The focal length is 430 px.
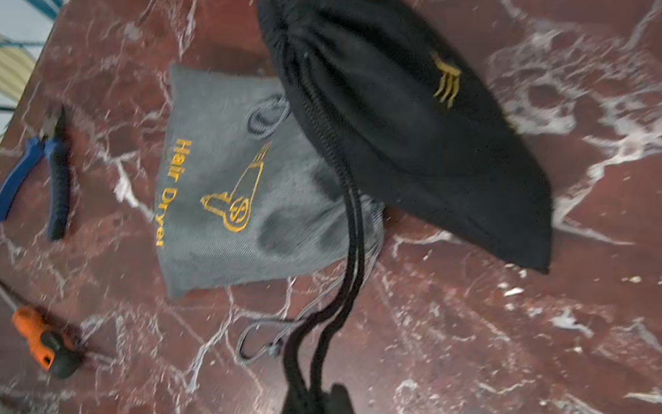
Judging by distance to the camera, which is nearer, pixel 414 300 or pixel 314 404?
pixel 314 404

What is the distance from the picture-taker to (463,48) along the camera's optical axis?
1.201 feet

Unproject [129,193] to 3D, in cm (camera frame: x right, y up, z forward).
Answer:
(-22.0, 1.5, 46.0)

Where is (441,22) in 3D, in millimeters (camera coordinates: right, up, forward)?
(99, 156, 376)

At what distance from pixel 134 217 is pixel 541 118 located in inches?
15.71

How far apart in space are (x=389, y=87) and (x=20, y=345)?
0.503 m

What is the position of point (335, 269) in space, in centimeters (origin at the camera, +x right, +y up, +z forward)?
(0.3, -4.8, 37.8)

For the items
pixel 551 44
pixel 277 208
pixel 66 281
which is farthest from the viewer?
pixel 66 281

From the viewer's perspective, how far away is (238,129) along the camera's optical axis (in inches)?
14.10

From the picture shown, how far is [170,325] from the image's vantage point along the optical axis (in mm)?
421

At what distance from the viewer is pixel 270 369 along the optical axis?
1.260 feet

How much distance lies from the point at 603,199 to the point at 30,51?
72.0 centimetres

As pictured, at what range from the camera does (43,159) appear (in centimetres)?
50.8

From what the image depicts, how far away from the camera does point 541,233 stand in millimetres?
298

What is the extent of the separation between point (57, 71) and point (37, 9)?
0.134 m

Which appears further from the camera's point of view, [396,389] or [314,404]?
[396,389]

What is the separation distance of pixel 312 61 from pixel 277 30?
0.023m

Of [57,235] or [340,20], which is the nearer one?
[340,20]

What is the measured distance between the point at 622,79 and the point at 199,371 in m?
0.419

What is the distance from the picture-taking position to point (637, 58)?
325 mm

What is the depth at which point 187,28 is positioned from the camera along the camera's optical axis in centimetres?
46.8

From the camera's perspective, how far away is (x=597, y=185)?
323 mm

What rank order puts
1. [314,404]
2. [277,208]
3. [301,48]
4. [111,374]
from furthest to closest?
[111,374] > [277,208] > [301,48] > [314,404]
